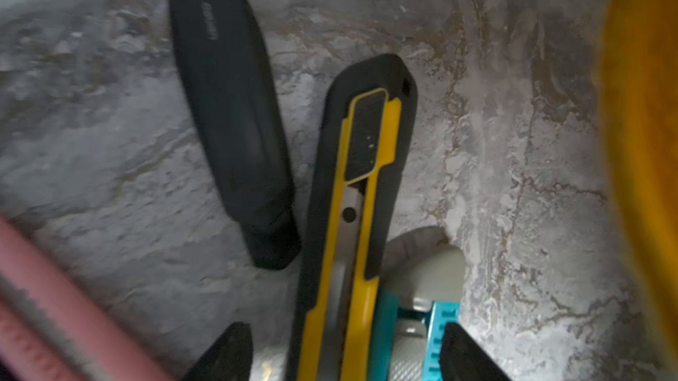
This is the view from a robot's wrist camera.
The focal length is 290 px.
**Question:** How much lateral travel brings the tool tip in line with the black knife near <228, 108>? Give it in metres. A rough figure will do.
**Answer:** 0.04 metres left

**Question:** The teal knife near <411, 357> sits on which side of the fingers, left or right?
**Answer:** right

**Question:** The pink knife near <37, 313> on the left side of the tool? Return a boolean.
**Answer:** true

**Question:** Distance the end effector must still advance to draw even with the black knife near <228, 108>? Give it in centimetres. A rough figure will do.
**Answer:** 4 centimetres

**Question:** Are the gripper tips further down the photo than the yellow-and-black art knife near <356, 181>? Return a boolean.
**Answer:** true

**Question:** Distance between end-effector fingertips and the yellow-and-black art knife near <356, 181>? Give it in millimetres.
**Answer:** 50 millimetres

